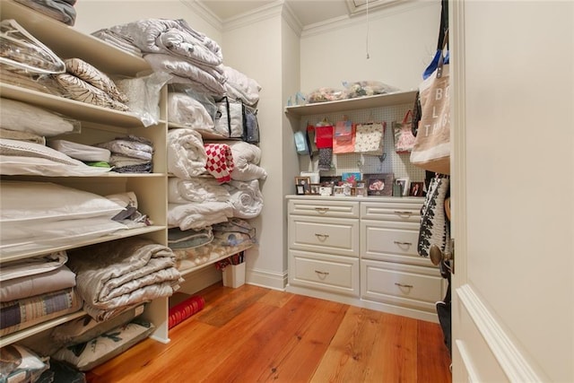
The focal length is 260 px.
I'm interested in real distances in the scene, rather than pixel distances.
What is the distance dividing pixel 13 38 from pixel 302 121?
216cm

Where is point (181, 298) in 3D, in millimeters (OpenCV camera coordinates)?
(-881, 892, 2160)

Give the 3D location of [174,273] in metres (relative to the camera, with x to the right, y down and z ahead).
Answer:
(-0.67, 0.48, 1.54)

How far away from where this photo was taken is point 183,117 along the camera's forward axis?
1779 mm

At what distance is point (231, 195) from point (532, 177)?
2027 mm

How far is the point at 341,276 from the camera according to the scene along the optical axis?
2.16m

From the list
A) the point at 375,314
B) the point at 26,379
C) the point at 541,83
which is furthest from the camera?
the point at 375,314

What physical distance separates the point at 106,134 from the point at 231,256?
1.40m

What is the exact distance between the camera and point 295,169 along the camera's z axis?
105 inches

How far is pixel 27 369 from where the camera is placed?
3.34 ft

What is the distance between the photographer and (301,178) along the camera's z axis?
255 centimetres

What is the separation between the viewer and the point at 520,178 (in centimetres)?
35

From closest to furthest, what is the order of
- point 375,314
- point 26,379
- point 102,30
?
point 26,379 → point 102,30 → point 375,314

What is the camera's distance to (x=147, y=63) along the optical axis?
5.09 ft

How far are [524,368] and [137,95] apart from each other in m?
1.86

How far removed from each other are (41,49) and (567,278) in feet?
5.44

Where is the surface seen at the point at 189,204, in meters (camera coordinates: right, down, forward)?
(-0.68, 0.09, 1.80)

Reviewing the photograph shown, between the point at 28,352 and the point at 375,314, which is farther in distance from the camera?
the point at 375,314

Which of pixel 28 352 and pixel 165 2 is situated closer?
pixel 28 352

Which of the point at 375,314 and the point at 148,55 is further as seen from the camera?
the point at 375,314

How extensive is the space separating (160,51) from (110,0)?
0.63m

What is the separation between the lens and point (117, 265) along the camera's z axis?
132 cm

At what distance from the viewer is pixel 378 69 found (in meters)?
2.49
